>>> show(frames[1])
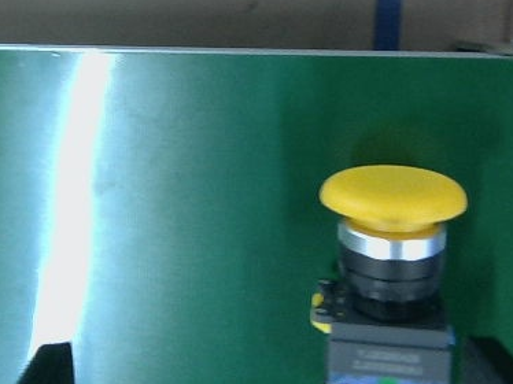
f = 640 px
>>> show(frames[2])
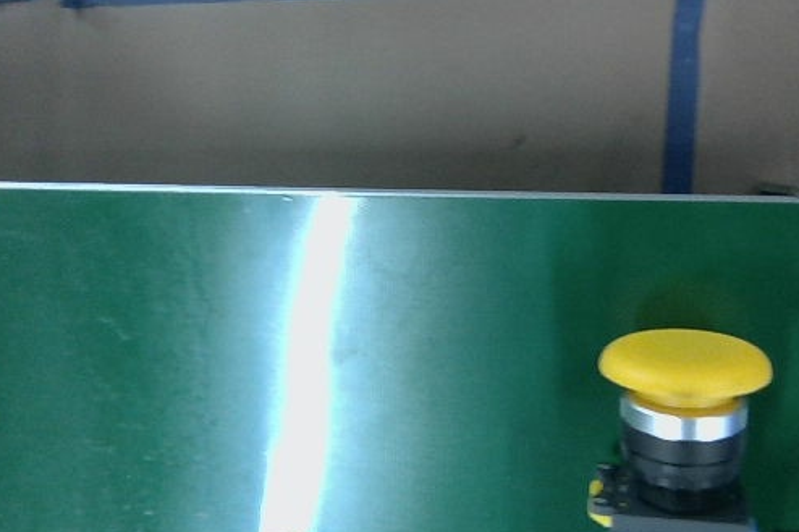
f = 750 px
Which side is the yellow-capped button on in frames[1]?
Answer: right
